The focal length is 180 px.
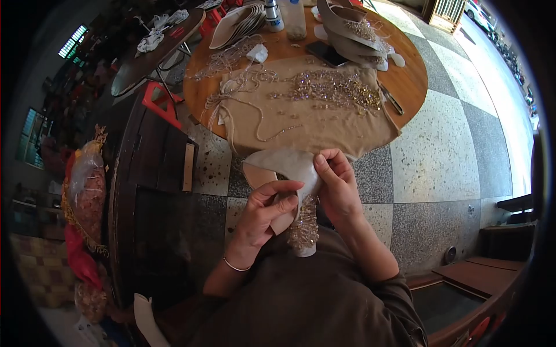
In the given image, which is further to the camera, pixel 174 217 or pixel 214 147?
pixel 214 147

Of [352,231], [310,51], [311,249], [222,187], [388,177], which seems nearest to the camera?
[352,231]

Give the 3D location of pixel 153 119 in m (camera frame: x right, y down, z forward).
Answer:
(-0.584, -0.267, 0.689)

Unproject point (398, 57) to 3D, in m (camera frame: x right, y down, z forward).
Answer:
(0.388, -0.363, 0.356)

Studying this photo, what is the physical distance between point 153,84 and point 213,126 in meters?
1.130

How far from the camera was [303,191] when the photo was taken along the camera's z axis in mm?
257

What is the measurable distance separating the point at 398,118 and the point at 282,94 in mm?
306

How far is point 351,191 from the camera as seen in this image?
9.36 inches

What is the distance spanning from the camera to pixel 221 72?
511 millimetres

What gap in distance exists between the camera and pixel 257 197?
271 millimetres

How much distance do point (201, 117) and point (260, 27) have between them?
0.434 metres

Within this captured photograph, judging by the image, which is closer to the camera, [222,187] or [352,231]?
[352,231]

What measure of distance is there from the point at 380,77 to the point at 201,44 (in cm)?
75.1

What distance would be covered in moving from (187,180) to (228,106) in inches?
29.38

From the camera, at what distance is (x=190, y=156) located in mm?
1048

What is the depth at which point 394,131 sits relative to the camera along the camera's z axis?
33.9cm

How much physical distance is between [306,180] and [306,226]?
0.073 meters

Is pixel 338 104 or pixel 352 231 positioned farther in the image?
pixel 338 104

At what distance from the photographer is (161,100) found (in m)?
1.604

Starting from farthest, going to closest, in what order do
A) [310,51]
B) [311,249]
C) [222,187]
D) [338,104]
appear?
[222,187] > [310,51] > [338,104] > [311,249]

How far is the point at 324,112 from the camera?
0.392 metres

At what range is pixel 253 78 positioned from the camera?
454 mm

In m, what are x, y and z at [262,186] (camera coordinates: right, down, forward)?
(-0.016, 0.019, 0.263)
